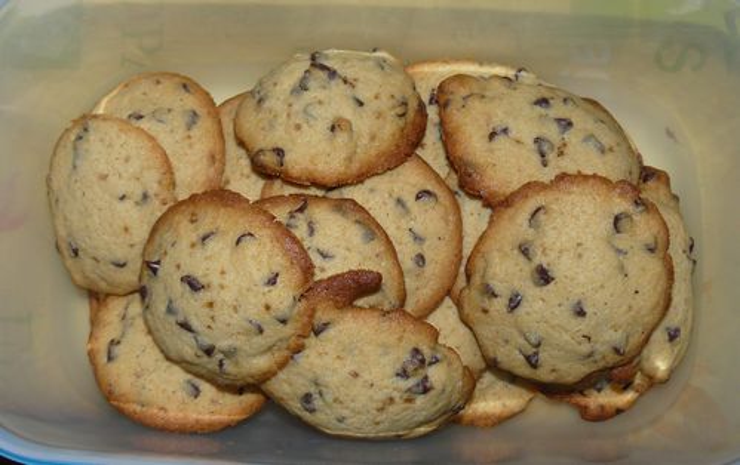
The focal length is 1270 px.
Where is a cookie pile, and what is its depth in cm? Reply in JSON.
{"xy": [368, 246], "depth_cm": 39.0}
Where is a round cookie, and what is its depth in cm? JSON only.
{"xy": [568, 279], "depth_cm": 38.7}
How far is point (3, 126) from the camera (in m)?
0.421
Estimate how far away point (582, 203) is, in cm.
39.3
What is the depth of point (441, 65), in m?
0.442
